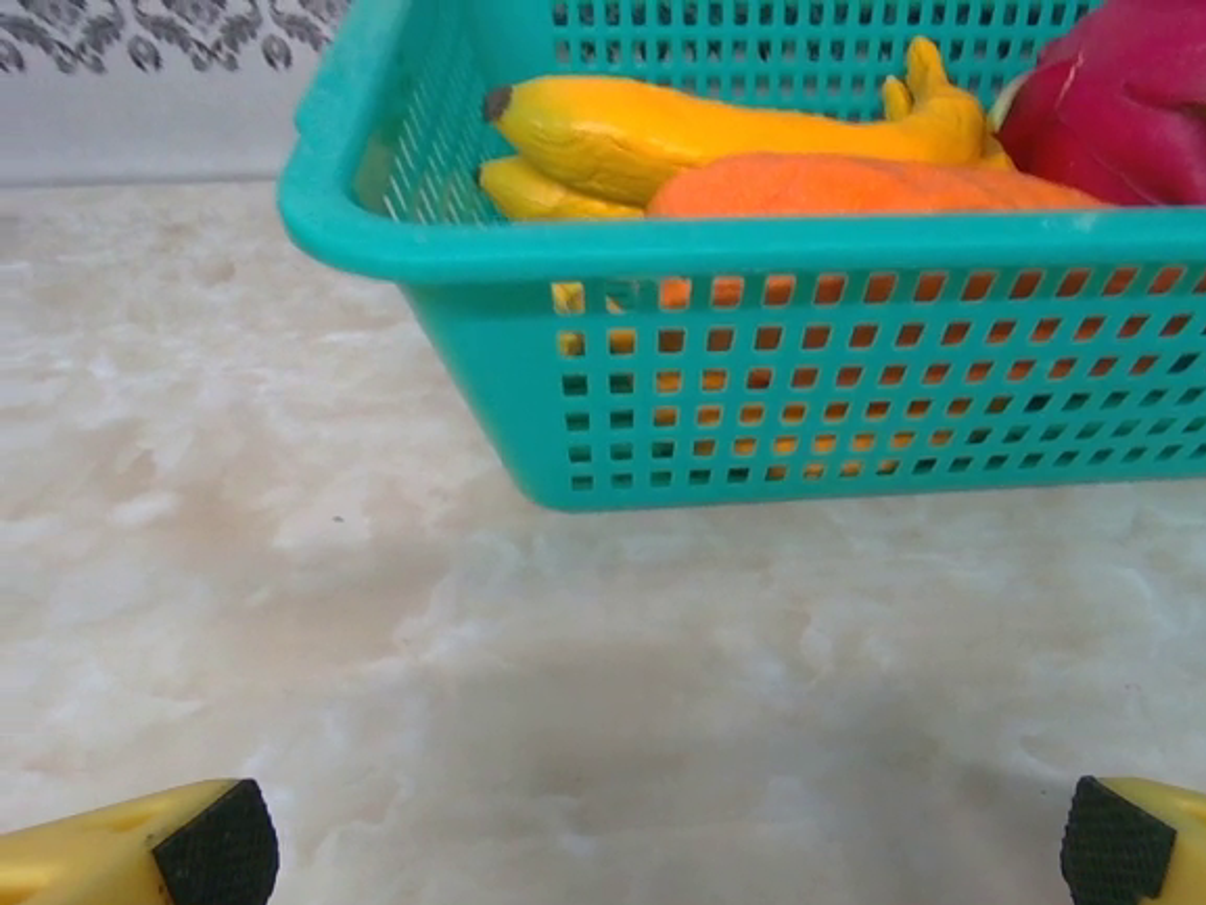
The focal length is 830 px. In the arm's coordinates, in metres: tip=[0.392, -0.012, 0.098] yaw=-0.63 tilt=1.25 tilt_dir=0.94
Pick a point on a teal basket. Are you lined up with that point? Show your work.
Teal basket: at (837, 398)
Where the gripper would land, going straight down: below the image
Gap right in the image ≈ 0.042 m
Gap up in the image ≈ 0.119 m
Image right, in the arm's axes = (cos(yaw), sin(yaw)) = (cos(-0.63), sin(-0.63)) = (0.808, -0.589)
Image up, in the arm's axes = (-sin(yaw), cos(yaw)) = (0.589, 0.808)
Move = gap right × image right + gap up × image up = 0.042 × (0.808, -0.589) + 0.119 × (0.589, 0.808) = (0.104, 0.071) m
Target = tip + move = (0.392, -0.012) + (0.104, 0.071) = (0.496, 0.059) m
Length of the move = √(0.104² + 0.071²) = 0.126 m
Lined up (within 0.02 m)? 0.126 ≥ 0.02, so no
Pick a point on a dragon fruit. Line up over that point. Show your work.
Dragon fruit: at (1192, 97)
Where the gripper would land, going straight down: below the image
Gap right in the image ≈ 0.164 m
Gap up in the image ≈ 0.228 m
Image right, in the arm's axes = (cos(yaw), sin(yaw)) = (cos(-0.63), sin(-0.63)) = (0.808, -0.589)
Image up, in the arm's axes = (-sin(yaw), cos(yaw)) = (0.589, 0.808)
Move = gap right × image right + gap up × image up = 0.164 × (0.808, -0.589) + 0.228 × (0.589, 0.808) = (0.267, 0.088) m
Target = tip + move = (0.392, -0.012) + (0.267, 0.088) = (0.659, 0.076) m
Length of the move = √(0.267² + 0.088²) = 0.281 m
Lined up already (within 0.02 m)? 0.281 ≥ 0.02, so no
